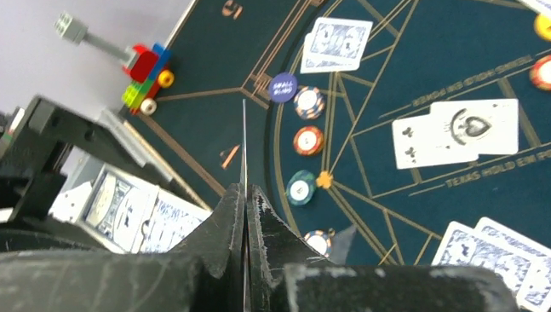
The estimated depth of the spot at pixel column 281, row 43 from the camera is 0.598 m.
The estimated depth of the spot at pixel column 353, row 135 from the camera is 0.514 m.
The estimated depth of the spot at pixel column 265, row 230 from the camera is 0.097 m.
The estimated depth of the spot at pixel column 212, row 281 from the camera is 0.042 m.
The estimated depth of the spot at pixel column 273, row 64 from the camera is 0.598 m.
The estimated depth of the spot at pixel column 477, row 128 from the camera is 0.448 m.
